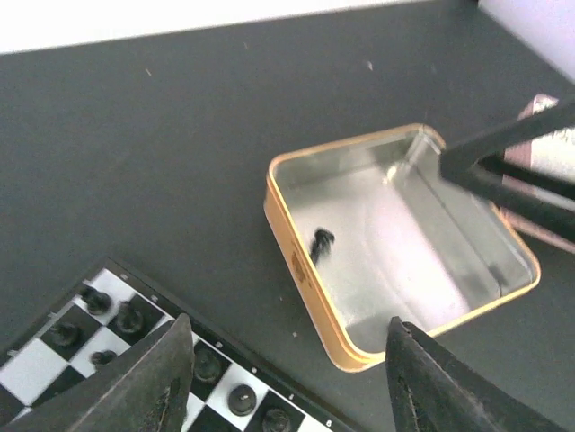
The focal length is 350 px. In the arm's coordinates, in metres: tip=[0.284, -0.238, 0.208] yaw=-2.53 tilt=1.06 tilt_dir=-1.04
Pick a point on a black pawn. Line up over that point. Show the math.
Black pawn: at (130, 319)
Spot straight below the gripper: (254, 412)
Error right in the image ≈ -0.096 m
Error up in the image ≈ 0.059 m
Image right, in the arm's axes = (cos(yaw), sin(yaw)) = (cos(-2.53), sin(-2.53)) = (-0.819, -0.574)
Image up, in the arm's axes = (-sin(yaw), cos(yaw)) = (0.574, -0.819)
Move = error right × image right + error up × image up = -0.096 × (-0.819, -0.574) + 0.059 × (0.574, -0.819) = (0.112, 0.007) m
Goal = tip + move = (0.284, -0.238) + (0.112, 0.007) = (0.396, -0.231) m
Distance to move = √(0.112² + 0.007²) = 0.112 m
Lined up before the move (within 0.02 m)? 0.112 ≥ 0.02, so no
